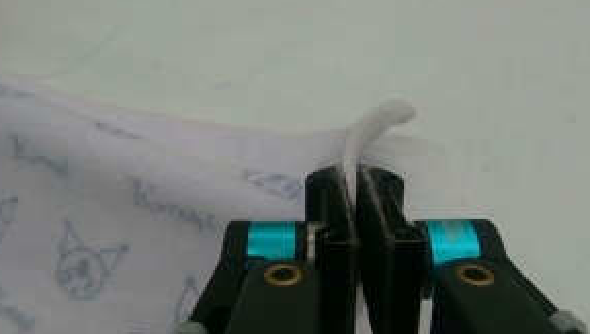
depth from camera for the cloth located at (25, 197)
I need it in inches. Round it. Around 7 in.
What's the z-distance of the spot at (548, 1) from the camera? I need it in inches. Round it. 11 in.
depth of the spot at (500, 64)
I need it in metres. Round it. About 0.24 m.
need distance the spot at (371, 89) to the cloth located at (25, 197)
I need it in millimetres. About 173 mm.
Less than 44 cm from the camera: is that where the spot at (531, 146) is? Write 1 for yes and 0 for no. 1
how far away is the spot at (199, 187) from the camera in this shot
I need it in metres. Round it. Maybe 0.17 m.
